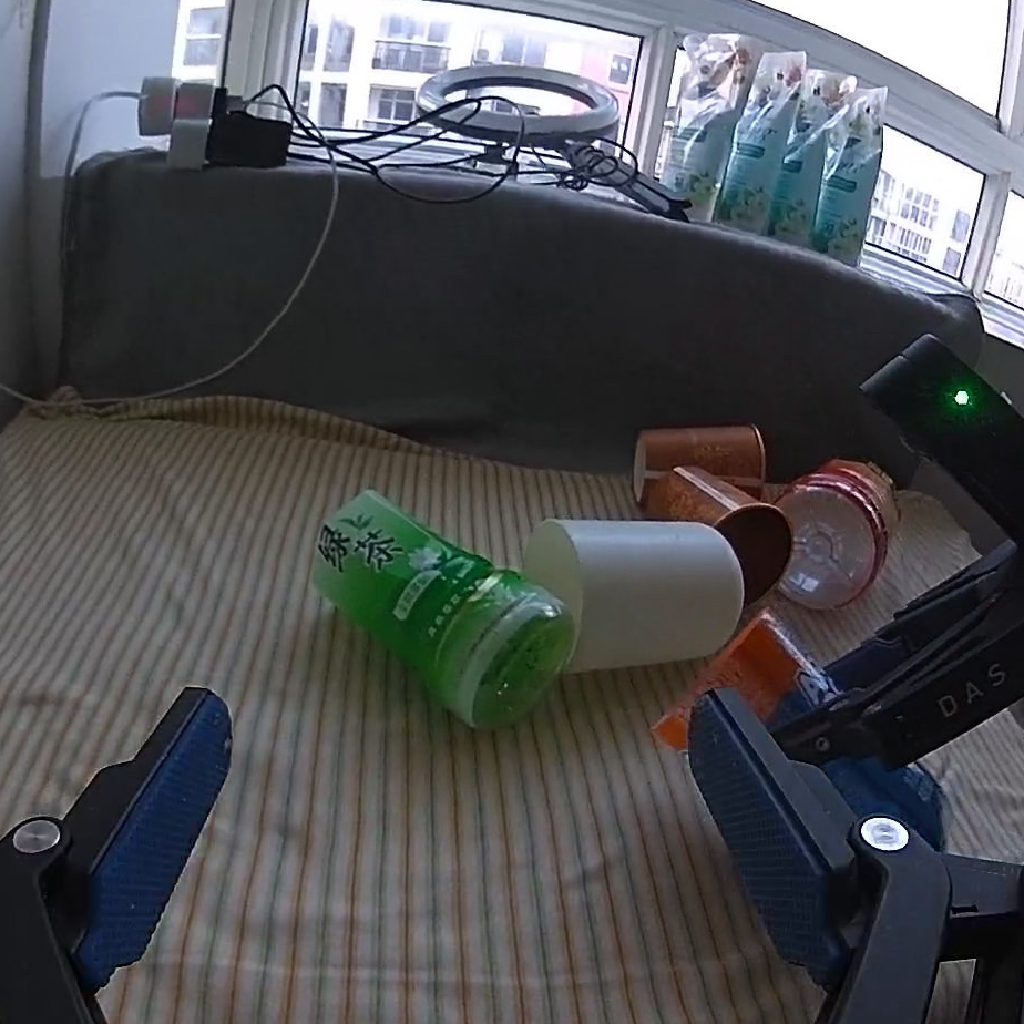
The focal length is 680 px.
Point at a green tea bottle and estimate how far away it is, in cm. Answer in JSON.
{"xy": [488, 637], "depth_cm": 25.6}
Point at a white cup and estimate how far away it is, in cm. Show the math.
Position in the image: (648, 593)
Endpoints: (627, 521), (641, 664)
Span in pixels = √((641 − 627)² + (664 − 521)²) = 144 px
True span ≈ 6.7 cm
Distance = focal length × true span ÷ span in pixels = 680 × 6.7 ÷ 144 = 31.6 cm
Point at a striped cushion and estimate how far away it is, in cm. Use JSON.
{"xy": [494, 963], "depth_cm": 19.1}
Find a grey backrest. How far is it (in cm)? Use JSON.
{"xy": [525, 323], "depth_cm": 51.1}
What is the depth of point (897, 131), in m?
1.068
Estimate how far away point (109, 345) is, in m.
0.498
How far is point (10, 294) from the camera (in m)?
0.461
